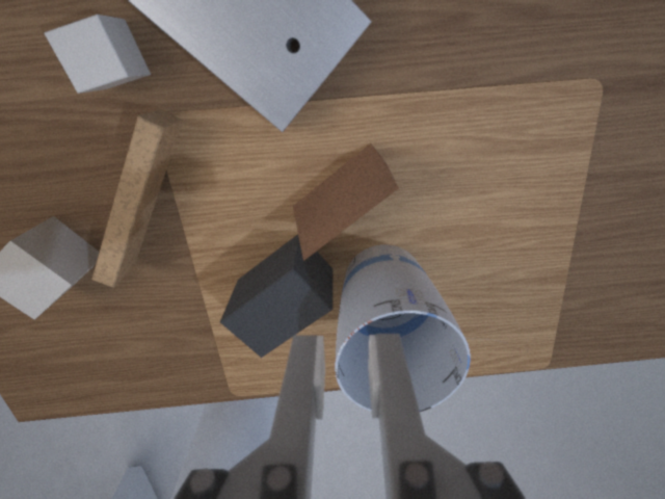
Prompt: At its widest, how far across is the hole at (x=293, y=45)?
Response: about 7 mm

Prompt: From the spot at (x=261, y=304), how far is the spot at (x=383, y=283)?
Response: about 74 mm

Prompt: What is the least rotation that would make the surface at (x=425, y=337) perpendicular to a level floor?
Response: about 5°

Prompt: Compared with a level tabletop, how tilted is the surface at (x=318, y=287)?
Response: about 89°

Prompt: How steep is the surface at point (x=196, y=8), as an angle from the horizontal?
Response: about 0°

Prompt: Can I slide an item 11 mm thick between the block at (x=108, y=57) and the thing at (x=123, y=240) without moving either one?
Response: yep

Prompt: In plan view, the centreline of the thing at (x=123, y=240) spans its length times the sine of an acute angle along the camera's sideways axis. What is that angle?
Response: about 26°

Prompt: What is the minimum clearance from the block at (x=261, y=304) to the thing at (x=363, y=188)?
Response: about 9 mm

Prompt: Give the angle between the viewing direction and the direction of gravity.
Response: about 26°

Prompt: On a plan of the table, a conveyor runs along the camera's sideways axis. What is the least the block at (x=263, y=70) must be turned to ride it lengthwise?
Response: about 41°

